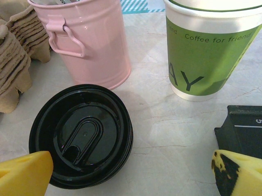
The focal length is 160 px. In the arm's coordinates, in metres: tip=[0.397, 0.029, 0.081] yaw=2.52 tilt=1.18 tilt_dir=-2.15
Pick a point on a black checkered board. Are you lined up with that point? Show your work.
Black checkered board: pixel (241, 127)
Where the gripper would land, going straight down: (139, 187)
Gap right in the image ≈ 0.085 m
Gap up in the image ≈ 0.031 m
Image right, in the arm's axes = (cos(yaw), sin(yaw)) = (cos(2.52), sin(2.52)) = (-0.813, 0.582)
Image up, in the arm's axes = (-sin(yaw), cos(yaw)) = (-0.582, -0.813)
Move = gap right × image right + gap up × image up = 0.085 × (-0.813, 0.582) + 0.031 × (-0.582, -0.813) = (-0.087, 0.024) m
Target = tip + move = (0.397, 0.029) + (-0.087, 0.024) = (0.310, 0.053) m
Length of the move = √((-0.087)² + 0.024²) = 0.090 m
Lined up (within 0.02 m)? 0.090 ≥ 0.02, so no
